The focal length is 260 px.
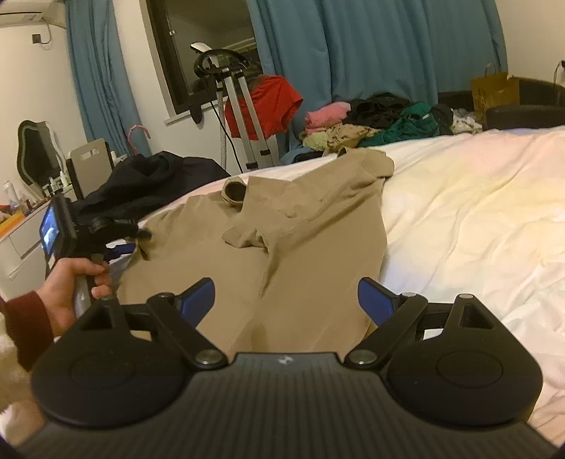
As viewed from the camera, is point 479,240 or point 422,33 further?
point 422,33

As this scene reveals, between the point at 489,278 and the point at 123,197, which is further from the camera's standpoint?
the point at 123,197

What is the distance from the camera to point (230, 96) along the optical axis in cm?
91.5

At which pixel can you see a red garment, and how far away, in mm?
(272, 102), 1028 mm

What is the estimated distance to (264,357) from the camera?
57 millimetres

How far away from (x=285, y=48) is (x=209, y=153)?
0.84 m

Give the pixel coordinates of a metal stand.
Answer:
(244, 117)

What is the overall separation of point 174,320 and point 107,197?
1.557ft

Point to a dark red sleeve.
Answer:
(30, 325)

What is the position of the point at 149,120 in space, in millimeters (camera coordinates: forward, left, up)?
(1574, 975, 706)

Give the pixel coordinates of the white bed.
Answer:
(459, 219)

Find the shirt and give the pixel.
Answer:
(300, 240)

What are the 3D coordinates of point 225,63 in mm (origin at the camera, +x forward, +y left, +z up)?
(884, 245, 624)

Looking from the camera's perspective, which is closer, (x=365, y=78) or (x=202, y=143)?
(x=365, y=78)

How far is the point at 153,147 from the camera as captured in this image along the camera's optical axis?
1.68m

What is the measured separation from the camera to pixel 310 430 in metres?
0.04

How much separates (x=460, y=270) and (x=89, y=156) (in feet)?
5.13

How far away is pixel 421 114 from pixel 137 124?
1.78 m

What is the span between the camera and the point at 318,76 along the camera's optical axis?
3.617ft

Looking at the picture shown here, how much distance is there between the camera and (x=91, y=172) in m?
1.11

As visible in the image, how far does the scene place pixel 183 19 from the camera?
1.24 m

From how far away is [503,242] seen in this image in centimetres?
22.0
